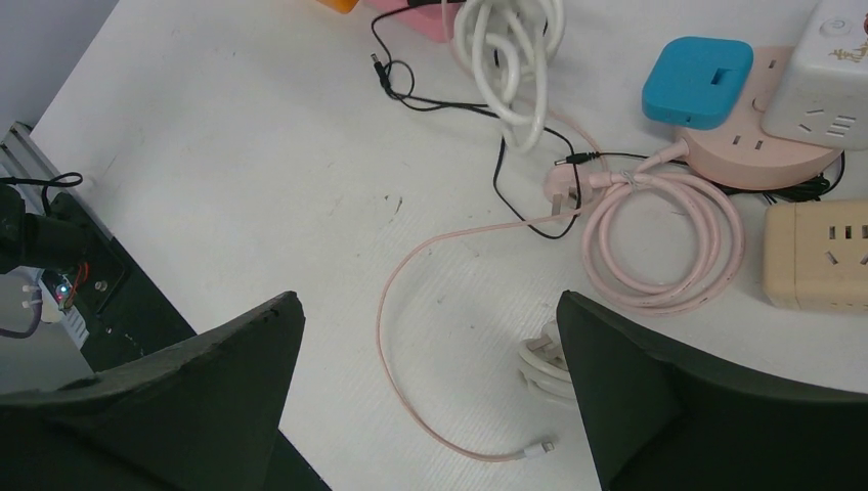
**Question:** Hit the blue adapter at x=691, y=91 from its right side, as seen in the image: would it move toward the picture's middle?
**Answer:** yes

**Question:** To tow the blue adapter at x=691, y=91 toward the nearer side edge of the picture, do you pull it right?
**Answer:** yes

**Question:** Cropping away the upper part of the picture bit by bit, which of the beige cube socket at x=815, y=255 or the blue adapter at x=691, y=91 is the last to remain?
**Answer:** the beige cube socket

